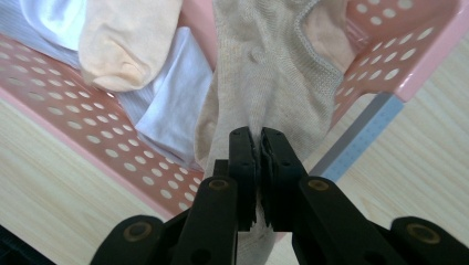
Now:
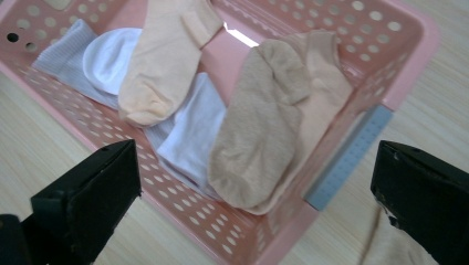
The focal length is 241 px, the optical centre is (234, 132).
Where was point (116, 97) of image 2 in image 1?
[76, 54]
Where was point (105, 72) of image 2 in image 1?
[55, 17]
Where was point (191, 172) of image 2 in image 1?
[176, 148]
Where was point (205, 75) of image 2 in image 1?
[187, 31]
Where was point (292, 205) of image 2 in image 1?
hidden
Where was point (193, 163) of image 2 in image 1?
[177, 138]
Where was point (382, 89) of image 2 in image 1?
[396, 72]
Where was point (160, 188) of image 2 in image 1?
[144, 172]
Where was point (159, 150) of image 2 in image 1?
[138, 126]
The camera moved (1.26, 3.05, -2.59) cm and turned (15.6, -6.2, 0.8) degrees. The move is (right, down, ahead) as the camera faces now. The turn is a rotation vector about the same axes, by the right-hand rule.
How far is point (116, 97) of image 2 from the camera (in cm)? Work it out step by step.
In image 1: (76, 54)
Lens distortion: small
Corrected for the turn = (76, 54) rotated by (-15.6, 6.2, -0.8) degrees = (116, 126)
Shift in y = 126 − 97 = 29 px
Pixels from centre = 126 − 132 = -6 px
Depth = (focal length × move down − pixels from centre × move ahead) / shift = (241 × 3.05 − (-6) × (-2.59)) / 29 = (735.05 − 15.54) / 29 = 719.51 / 29 = 24.8 cm
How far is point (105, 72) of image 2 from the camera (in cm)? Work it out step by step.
In image 1: (55, 17)
Lens distortion: small
Corrected for the turn = (55, 17) rotated by (-15.6, 6.2, -0.8) degrees = (104, 97)
Shift in y = 97 − 72 = 25 px
Pixels from centre = 97 − 132 = -35 px
Depth = (focal length × move down − pixels from centre × move ahead) / shift = (241 × 3.05 − (-35) × (-2.59)) / 25 = (735.05 − 90.65) / 25 = 644.4 / 25 = 25.8 cm
